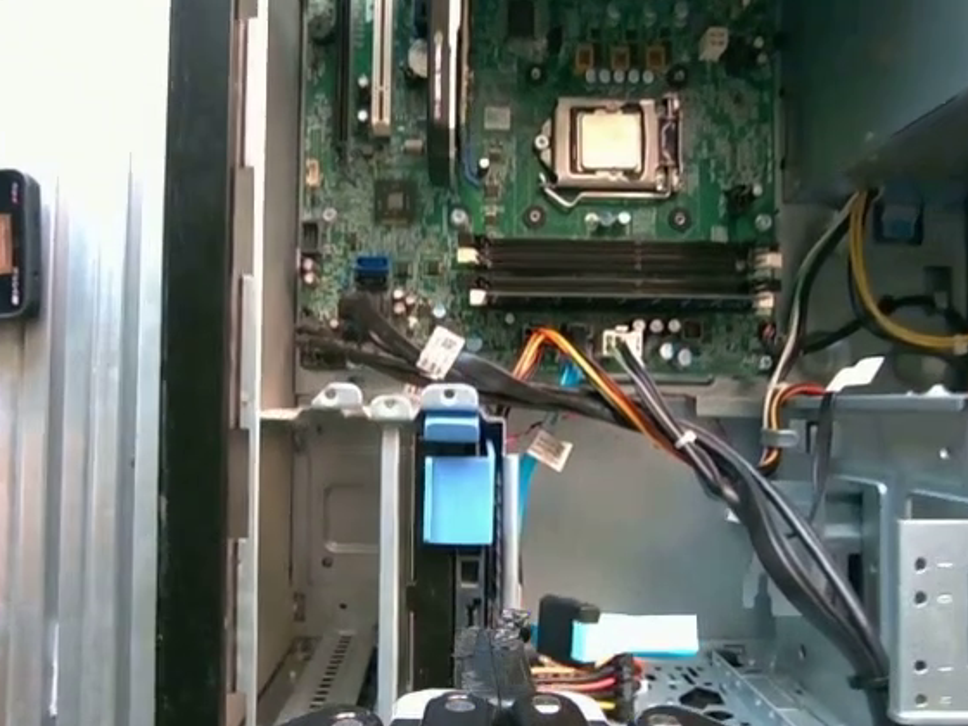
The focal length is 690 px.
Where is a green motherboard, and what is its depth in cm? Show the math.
Position in the image: (548, 33)
Edges: (305, 168), (773, 175)
Size in the image = √((773 − 305)² + (175 − 168)²) = 468 px
Actual size ≈ 24.1 cm
Distance from the camera = focal length × actual size ÷ size in the image = 690 × 24.1 ÷ 468 = 35.5 cm
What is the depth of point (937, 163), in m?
0.302
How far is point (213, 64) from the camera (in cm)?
19.2
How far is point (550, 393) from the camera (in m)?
0.289
